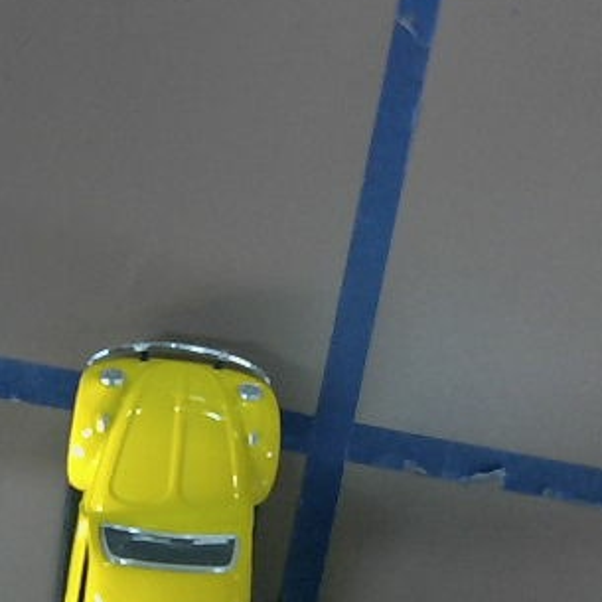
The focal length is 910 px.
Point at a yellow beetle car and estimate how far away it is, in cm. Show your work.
Position in the image: (176, 421)
Endpoints: (67, 568), (249, 591)
Apparent size = sqrt((249 - 67)**2 + (591 - 568)**2) = 183 px
Actual size ~ 4.0 cm
Depth = focal length * actual size / apparent size = 910 * 4.0 / 183 = 19.9 cm
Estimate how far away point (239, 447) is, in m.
0.196
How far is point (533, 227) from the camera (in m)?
0.224
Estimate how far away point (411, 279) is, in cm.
22.3
